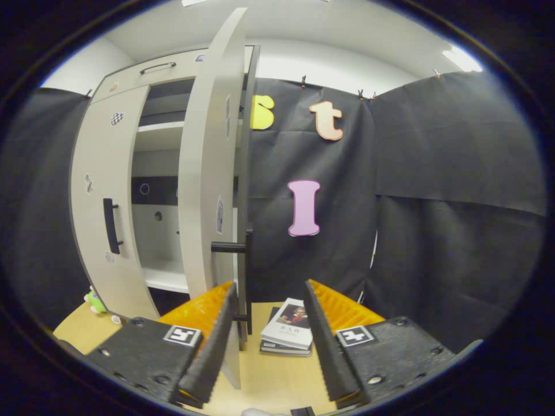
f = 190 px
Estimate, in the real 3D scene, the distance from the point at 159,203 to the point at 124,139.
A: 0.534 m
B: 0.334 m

B: 0.334 m

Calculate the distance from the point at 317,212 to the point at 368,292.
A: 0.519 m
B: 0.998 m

A: 0.519 m

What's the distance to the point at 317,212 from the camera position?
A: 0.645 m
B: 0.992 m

A: 0.645 m

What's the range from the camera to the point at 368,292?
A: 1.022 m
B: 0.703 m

B: 0.703 m

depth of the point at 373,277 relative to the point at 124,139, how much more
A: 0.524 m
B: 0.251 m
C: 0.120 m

A: 0.524 m

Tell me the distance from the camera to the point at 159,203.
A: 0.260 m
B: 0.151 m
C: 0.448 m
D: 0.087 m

C: 0.448 m

